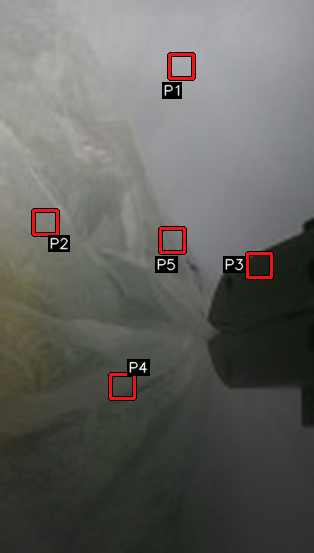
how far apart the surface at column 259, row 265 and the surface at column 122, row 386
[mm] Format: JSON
{"estimate_mm": 95}

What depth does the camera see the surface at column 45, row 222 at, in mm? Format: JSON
{"estimate_mm": 206}

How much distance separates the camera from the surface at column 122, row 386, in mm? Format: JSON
{"estimate_mm": 185}

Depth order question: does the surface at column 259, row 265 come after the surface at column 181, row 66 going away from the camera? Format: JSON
{"estimate": false}

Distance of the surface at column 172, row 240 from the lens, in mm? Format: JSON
{"estimate_mm": 212}

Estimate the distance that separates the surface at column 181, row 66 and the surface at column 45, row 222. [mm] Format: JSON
{"estimate_mm": 75}

